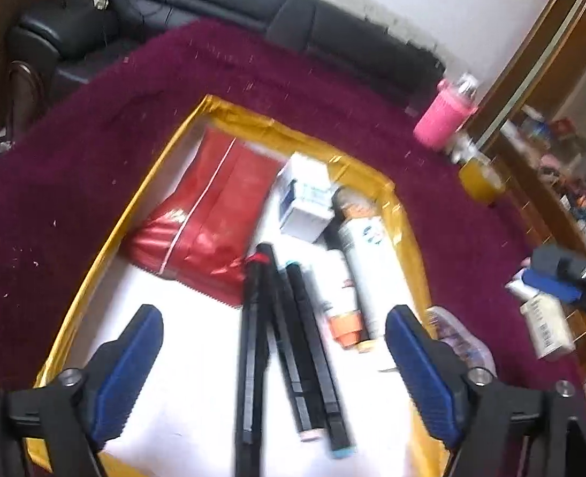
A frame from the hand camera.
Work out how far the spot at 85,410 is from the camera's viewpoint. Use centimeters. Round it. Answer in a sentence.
The camera sees the spot at 85,410 at a depth of 6cm.
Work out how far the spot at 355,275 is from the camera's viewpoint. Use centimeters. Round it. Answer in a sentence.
The camera sees the spot at 355,275 at a depth of 27cm.
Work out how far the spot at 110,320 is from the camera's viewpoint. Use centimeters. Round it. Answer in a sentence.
The camera sees the spot at 110,320 at a depth of 16cm.
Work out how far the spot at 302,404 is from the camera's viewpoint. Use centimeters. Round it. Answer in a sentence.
The camera sees the spot at 302,404 at a depth of 18cm.
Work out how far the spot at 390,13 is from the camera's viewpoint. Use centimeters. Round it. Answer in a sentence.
The camera sees the spot at 390,13 at a depth of 142cm.
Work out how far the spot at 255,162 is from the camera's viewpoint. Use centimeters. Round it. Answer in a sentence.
The camera sees the spot at 255,162 at a depth of 28cm.
